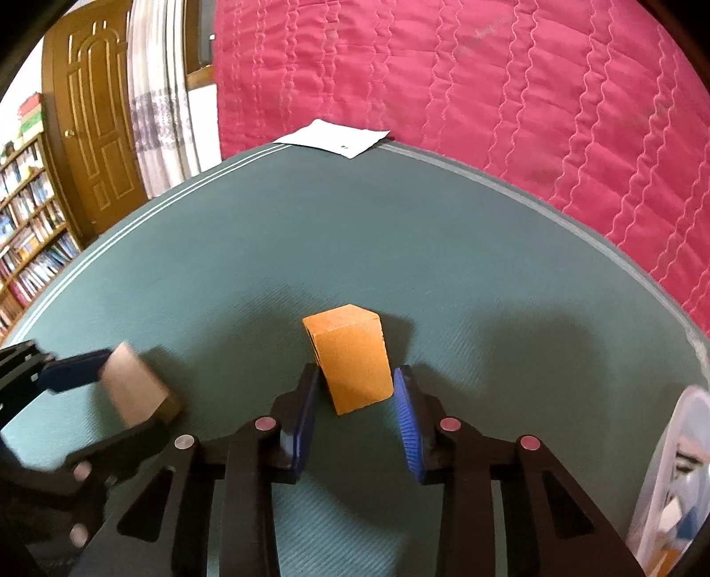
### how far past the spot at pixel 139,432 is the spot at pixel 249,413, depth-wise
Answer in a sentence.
Along the optical axis, the spot at pixel 249,413 is offset behind the spot at pixel 139,432 by 4.1 centimeters.

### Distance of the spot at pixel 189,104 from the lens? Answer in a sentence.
From where the picture was taken, the spot at pixel 189,104 is about 117.1 centimeters away.

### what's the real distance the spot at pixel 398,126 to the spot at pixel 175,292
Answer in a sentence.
A string stretched from the spot at pixel 398,126 to the spot at pixel 175,292 would measure 36.5 centimeters.

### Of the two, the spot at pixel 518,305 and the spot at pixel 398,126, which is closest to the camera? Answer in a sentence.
When the spot at pixel 518,305 and the spot at pixel 398,126 are compared by distance to the camera, the closer is the spot at pixel 518,305.

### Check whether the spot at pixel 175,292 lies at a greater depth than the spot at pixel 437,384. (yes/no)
yes

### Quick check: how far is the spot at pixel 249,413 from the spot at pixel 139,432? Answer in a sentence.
The distance of the spot at pixel 249,413 from the spot at pixel 139,432 is about 5.5 centimeters.

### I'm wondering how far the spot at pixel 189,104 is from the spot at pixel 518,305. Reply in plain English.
Straight-line distance, the spot at pixel 518,305 to the spot at pixel 189,104: 200.2 centimeters.

